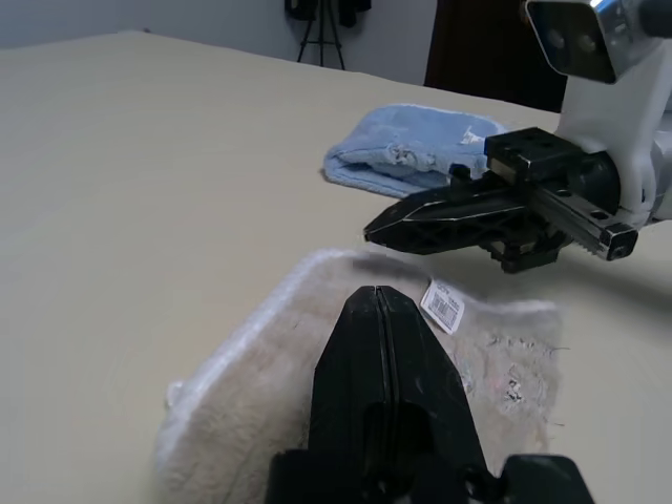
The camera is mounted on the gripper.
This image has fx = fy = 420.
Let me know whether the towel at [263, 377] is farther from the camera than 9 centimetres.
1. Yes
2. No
1. Yes
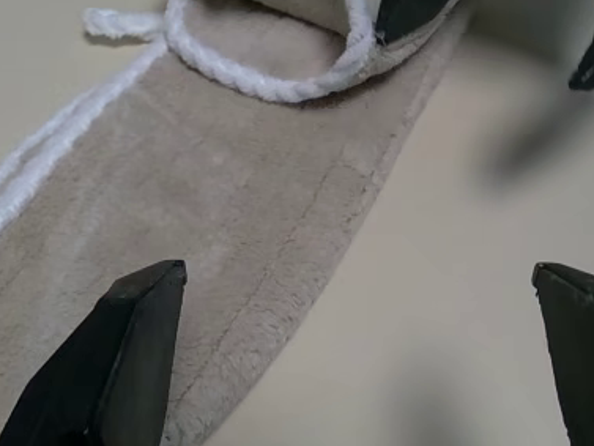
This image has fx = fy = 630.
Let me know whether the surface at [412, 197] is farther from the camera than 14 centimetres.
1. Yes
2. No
1. Yes
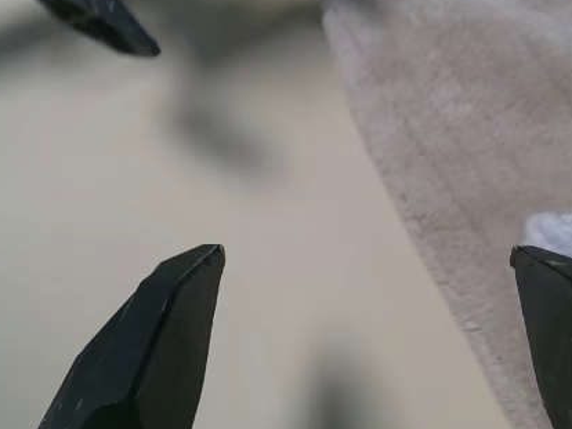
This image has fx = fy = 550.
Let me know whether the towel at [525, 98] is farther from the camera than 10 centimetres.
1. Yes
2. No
1. Yes
